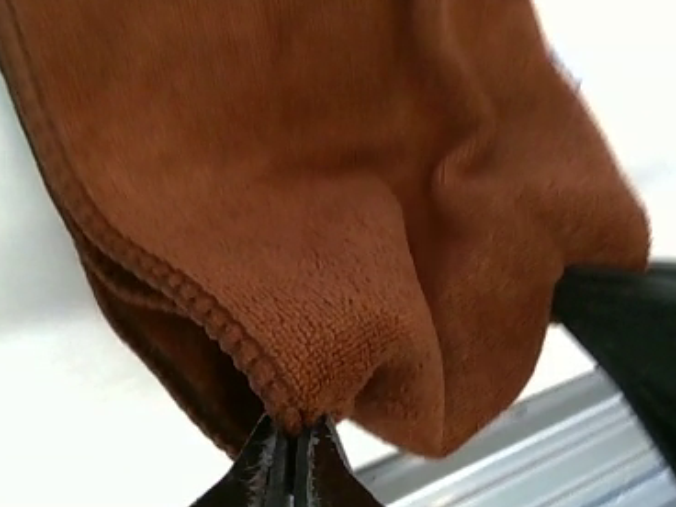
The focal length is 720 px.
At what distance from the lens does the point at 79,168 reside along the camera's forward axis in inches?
6.34

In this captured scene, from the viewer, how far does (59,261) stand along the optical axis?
0.603ft

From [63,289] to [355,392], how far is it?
8.9cm

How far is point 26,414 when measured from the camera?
19.4cm

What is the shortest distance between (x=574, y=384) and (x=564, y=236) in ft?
0.508

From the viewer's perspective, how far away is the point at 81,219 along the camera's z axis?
0.525 feet

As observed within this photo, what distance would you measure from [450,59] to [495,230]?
0.167ft

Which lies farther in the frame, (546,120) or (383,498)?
(383,498)

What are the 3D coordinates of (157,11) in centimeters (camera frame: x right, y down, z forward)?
(-4.0, -5.4, 16.4)

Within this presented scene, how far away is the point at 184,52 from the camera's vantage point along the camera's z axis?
0.170 m

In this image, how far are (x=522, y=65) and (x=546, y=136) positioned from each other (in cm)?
2.6

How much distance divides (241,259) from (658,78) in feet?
0.611

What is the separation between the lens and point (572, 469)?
327 millimetres

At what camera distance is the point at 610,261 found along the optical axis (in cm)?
17.2

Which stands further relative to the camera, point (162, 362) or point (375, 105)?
point (375, 105)

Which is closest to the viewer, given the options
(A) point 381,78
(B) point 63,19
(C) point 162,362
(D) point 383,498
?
(B) point 63,19

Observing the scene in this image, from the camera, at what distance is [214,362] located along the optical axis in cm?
16.7

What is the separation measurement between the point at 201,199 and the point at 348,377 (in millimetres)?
60

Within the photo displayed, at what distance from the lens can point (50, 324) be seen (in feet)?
0.618

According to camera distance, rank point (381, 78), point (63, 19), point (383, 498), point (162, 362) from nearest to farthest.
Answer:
point (63, 19)
point (162, 362)
point (381, 78)
point (383, 498)

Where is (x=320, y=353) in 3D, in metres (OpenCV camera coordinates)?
(-0.003, 0.019, 0.136)

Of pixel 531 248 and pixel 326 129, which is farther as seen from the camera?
pixel 326 129

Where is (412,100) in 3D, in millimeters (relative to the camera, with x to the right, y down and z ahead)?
(20, -42, 200)
